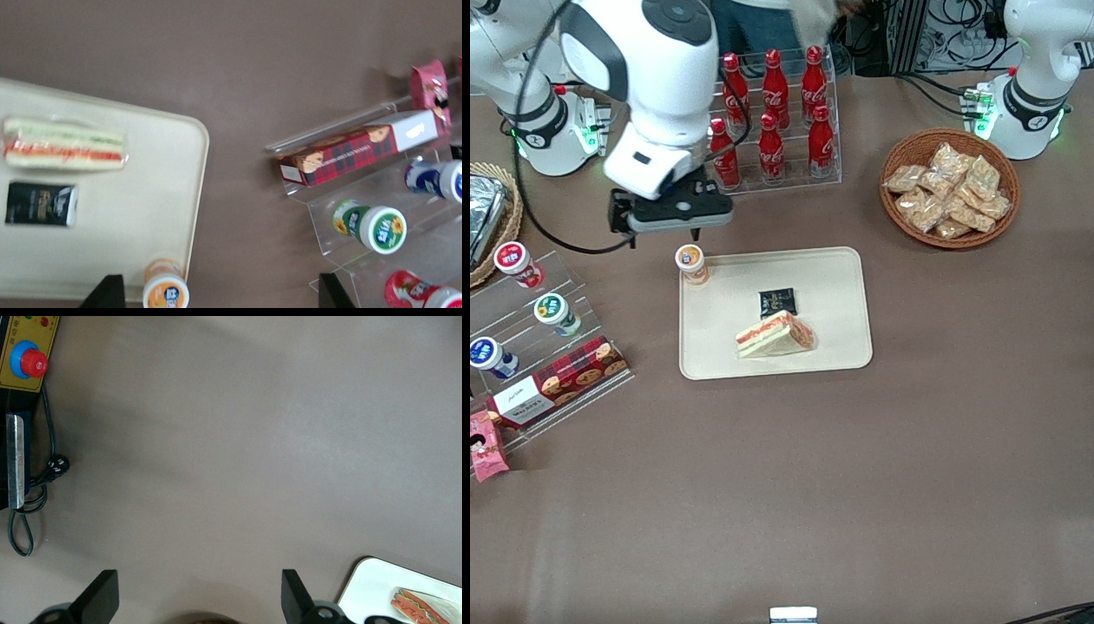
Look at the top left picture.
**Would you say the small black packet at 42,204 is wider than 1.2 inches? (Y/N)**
Y

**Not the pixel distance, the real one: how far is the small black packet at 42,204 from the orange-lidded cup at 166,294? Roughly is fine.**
~7 inches

